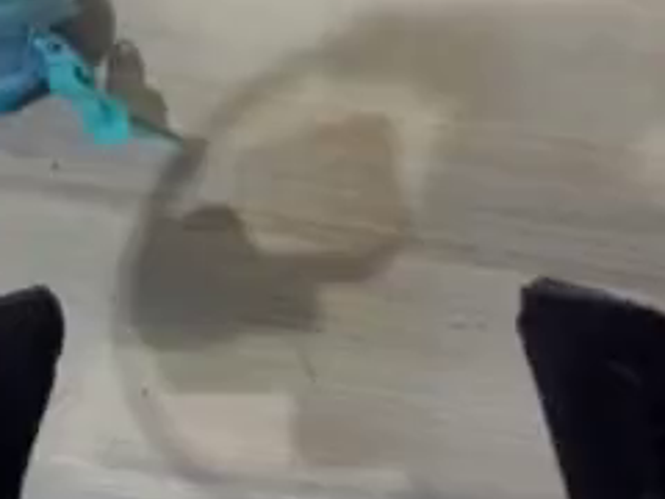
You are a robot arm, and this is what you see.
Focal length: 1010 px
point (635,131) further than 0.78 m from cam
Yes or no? no
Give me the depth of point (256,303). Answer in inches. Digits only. 13.3
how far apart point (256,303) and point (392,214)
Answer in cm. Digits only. 5.4
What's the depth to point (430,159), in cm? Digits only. 33.2
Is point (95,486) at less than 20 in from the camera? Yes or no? yes
